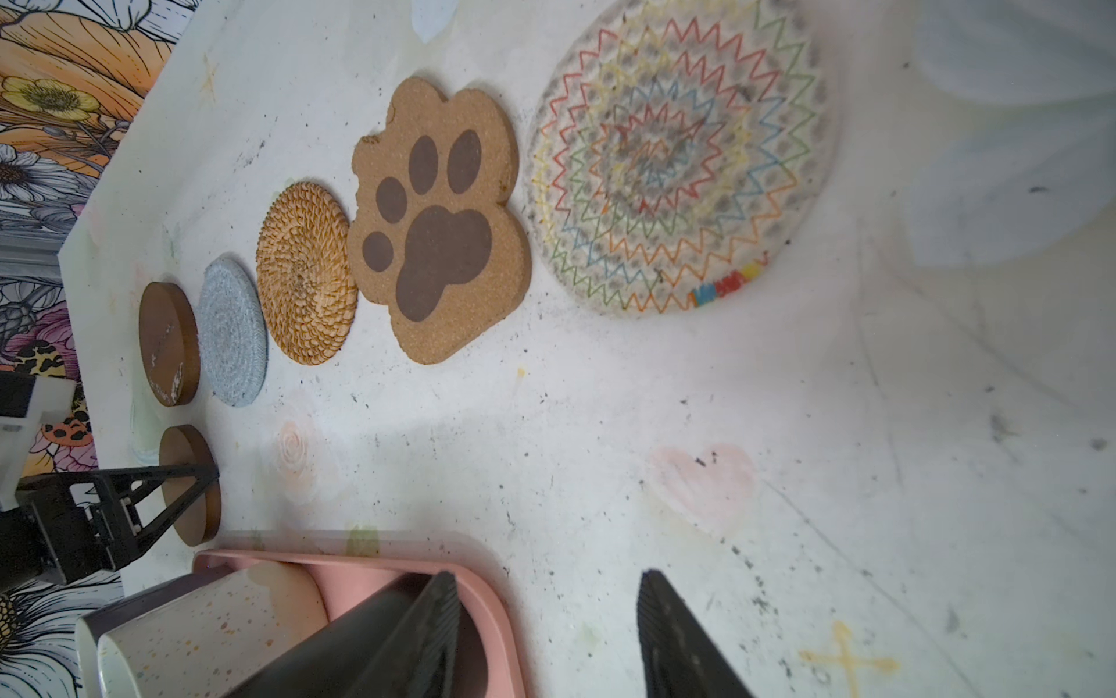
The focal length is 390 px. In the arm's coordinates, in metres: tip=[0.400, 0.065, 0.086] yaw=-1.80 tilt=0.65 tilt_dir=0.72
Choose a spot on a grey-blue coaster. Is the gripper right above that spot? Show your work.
Grey-blue coaster: at (230, 316)
Going straight down, the gripper lands at: (638, 486)
Error right in the image: about -0.316 m
Error up in the image: about 0.067 m
Image right, in the arm's axes = (cos(yaw), sin(yaw)) = (cos(-1.80), sin(-1.80)) = (-0.227, -0.974)
Image up, in the arm's axes = (-sin(yaw), cos(yaw)) = (0.974, -0.227)
Move = error right * image right + error up * image up = -0.316 * (-0.227, -0.974) + 0.067 * (0.974, -0.227) = (0.137, 0.293) m
Target = tip + move = (0.400, 0.065) + (0.137, 0.293) = (0.537, 0.358) m
Length of the move = sqrt(0.137^2 + 0.293^2) = 0.323 m
Lined up (within 0.02 m)? 0.323 >= 0.02, so no
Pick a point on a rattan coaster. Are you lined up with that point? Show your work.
Rattan coaster: at (308, 289)
Going straight down, the gripper lands at: (638, 486)
Error right in the image: about -0.213 m
Error up in the image: about 0.082 m
Image right, in the arm's axes = (cos(yaw), sin(yaw)) = (cos(-1.80), sin(-1.80)) = (-0.227, -0.974)
Image up, in the arm's axes = (-sin(yaw), cos(yaw)) = (0.974, -0.227)
Move = error right * image right + error up * image up = -0.213 * (-0.227, -0.974) + 0.082 * (0.974, -0.227) = (0.128, 0.189) m
Target = tip + move = (0.400, 0.065) + (0.128, 0.189) = (0.528, 0.254) m
Length of the move = sqrt(0.128^2 + 0.189^2) = 0.228 m
Lined up (within 0.02 m)? 0.228 >= 0.02, so no
